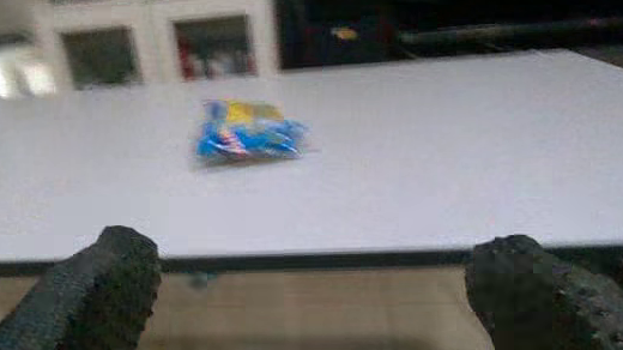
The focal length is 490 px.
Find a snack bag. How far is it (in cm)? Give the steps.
Position in the image: (242, 131)
Opposite edges: (203, 130), (303, 130)
Span in pixels = 303 - 203 = 100 px
Real span ≈ 10.3 cm
Distance = focal length × real span / span in pixels = 490 × 10.3 / 100 = 50.5 cm
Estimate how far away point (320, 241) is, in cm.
33.7
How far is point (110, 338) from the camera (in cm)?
7.9
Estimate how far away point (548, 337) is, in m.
0.08
